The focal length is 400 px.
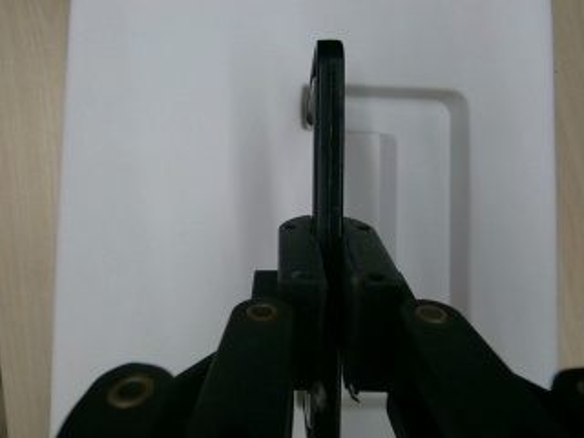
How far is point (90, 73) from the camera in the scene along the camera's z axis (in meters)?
0.148

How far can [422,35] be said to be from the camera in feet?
0.476

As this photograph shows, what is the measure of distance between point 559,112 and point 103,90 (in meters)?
0.398

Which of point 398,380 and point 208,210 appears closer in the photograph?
point 398,380

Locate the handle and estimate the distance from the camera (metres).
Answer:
[331,128], 0.090 metres

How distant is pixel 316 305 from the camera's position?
3.01 inches

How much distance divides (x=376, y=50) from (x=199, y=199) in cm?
8.5

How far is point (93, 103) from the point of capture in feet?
0.484

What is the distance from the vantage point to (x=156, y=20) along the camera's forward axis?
150 millimetres

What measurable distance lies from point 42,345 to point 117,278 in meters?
0.216

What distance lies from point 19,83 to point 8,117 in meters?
0.030

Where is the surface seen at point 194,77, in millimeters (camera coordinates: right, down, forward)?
(-37, -53, 148)

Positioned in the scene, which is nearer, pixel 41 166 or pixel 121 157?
pixel 121 157

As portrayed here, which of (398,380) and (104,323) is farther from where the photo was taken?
(104,323)

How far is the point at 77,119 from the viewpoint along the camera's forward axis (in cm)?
14.7

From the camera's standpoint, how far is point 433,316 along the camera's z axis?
71 mm

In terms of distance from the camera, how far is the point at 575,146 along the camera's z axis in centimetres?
37.4

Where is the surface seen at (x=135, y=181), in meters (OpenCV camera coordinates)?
(-0.058, -0.014, 0.147)
